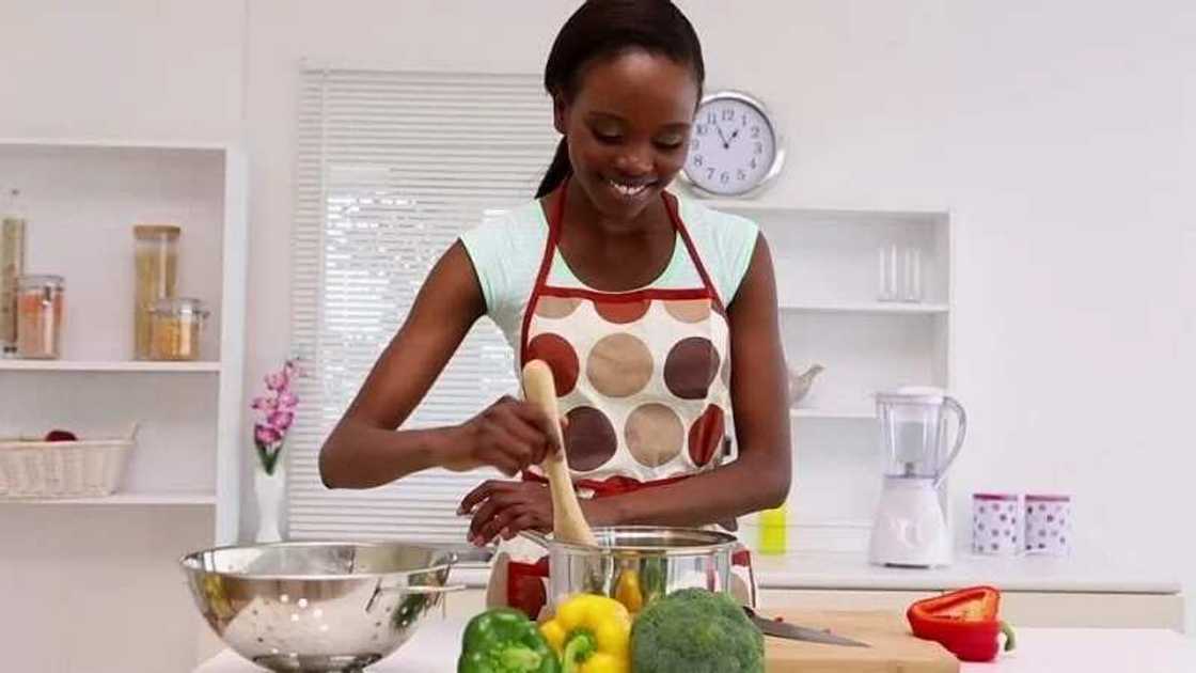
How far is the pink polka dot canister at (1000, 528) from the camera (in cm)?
371.7
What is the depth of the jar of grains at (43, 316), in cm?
363.3
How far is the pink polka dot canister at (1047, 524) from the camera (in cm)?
372.1
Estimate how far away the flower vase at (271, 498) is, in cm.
364.6
